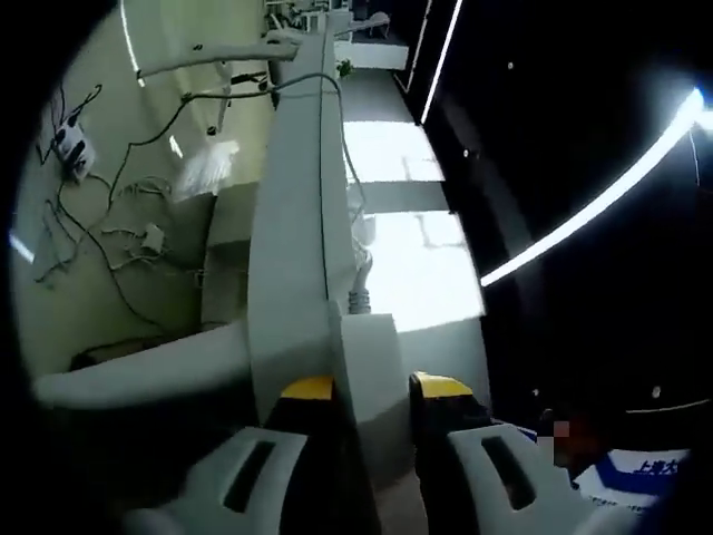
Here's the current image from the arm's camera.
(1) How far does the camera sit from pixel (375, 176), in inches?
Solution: around 138.8 inches
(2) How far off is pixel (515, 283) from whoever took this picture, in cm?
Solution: around 256.4 centimeters
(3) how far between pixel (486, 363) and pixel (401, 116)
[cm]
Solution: around 485.3 centimeters
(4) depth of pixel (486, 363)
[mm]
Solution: around 2697 millimeters
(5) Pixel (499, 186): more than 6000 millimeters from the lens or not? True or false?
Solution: false
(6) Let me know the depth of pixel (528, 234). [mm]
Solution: around 2210 millimeters
